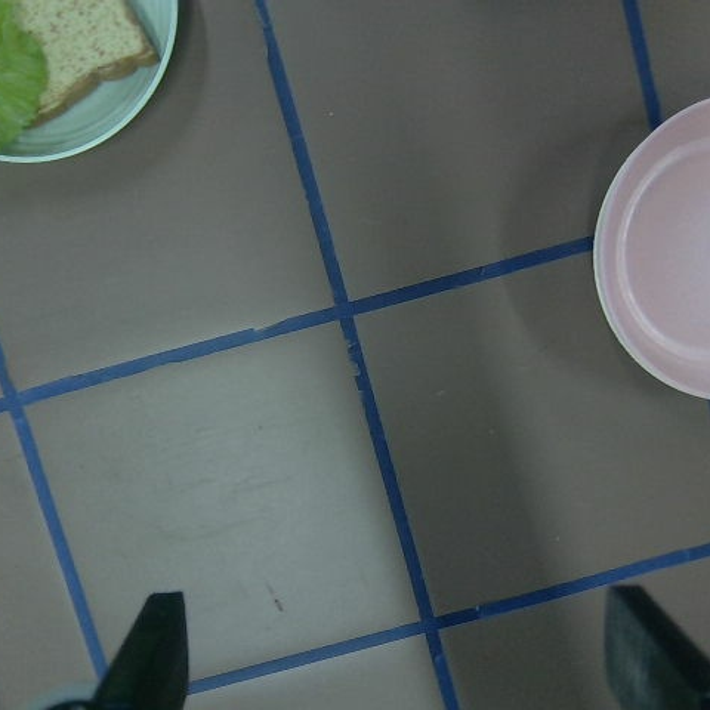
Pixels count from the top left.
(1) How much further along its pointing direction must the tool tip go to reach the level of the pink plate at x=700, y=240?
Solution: 32.0 cm
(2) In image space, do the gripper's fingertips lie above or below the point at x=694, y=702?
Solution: above
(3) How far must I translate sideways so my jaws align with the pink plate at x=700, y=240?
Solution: right: 23.6 cm
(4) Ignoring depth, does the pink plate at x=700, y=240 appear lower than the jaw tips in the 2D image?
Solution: no
